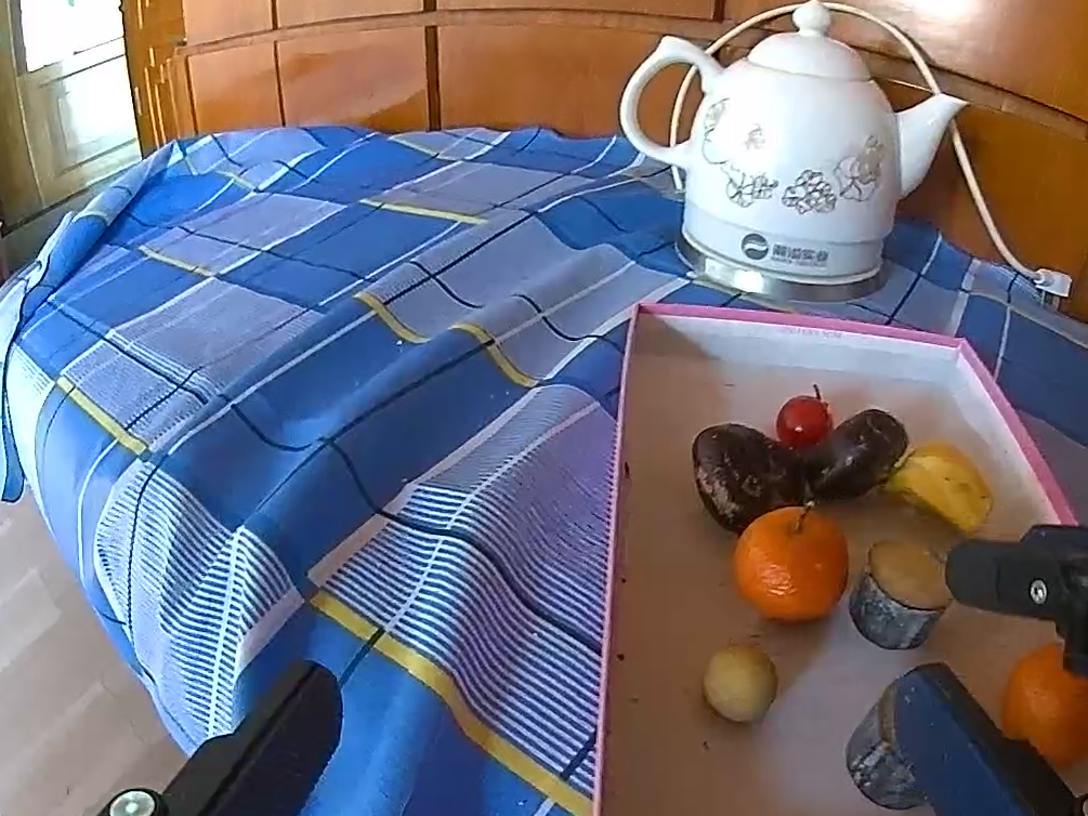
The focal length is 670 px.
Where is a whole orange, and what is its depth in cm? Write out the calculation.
Pixel: (792, 553)
Endpoints: (733, 564), (848, 564)
Size in pixels = 848 - 733 = 115 px
Actual size: about 3.8 cm
Distance from the camera = focal length * actual size / size in pixels = 670 * 3.8 / 115 = 22.1 cm
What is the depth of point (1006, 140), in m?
0.43
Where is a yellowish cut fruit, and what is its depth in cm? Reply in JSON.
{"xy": [738, 685], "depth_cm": 18.2}
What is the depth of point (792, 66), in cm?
34.8
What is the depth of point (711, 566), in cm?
24.0
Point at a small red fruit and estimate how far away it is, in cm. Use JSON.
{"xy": [804, 421], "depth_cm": 27.7}
